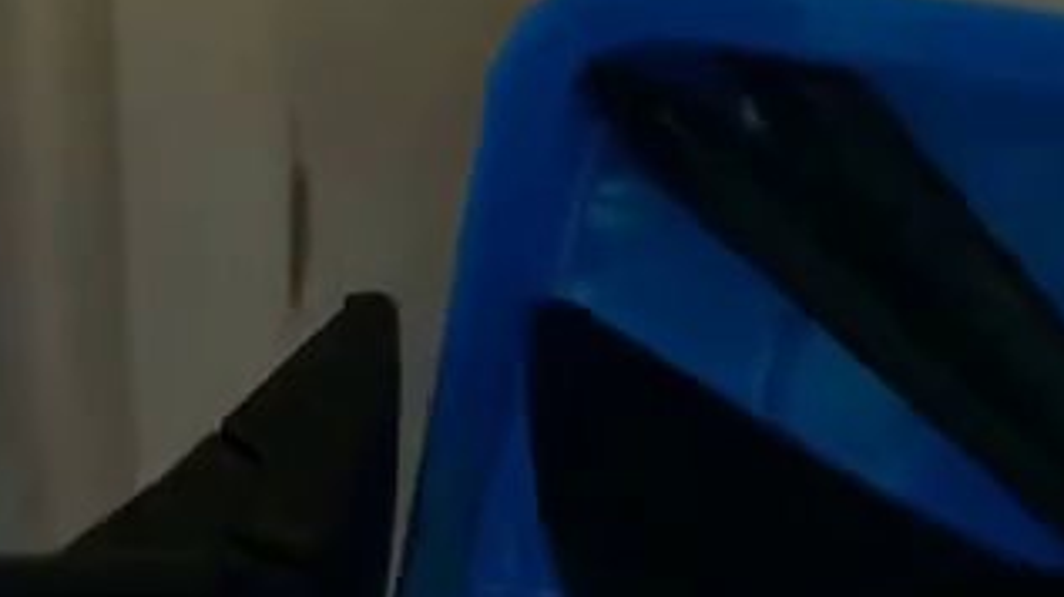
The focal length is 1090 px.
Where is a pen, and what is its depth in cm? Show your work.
Location: (948, 276)
Edge pixels: (879, 376), (1002, 244)
Size in pixels = √((1002 - 879)² + (376 - 244)²) = 180 px
True size ≈ 2.0 cm
Distance from the camera = focal length × true size / size in pixels = 1090 × 2.0 / 180 = 12.1 cm
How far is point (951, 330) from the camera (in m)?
0.119
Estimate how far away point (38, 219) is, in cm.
13.5
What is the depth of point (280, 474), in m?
0.069
